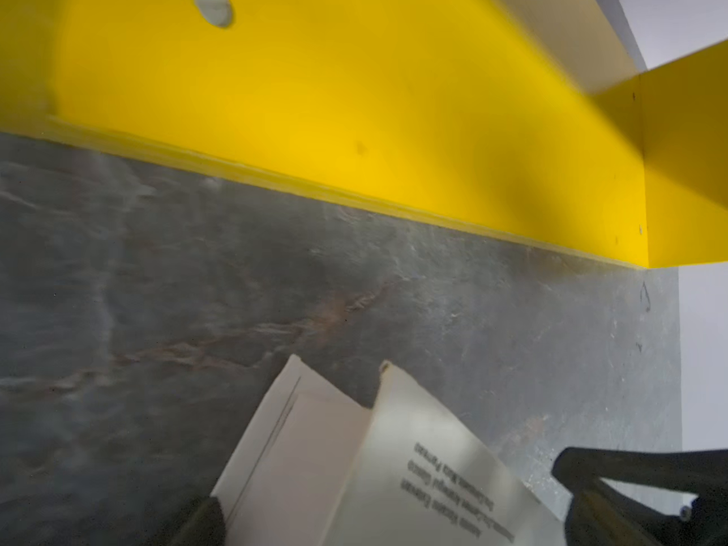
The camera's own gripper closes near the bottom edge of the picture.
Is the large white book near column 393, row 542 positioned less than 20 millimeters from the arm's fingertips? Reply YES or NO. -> YES.
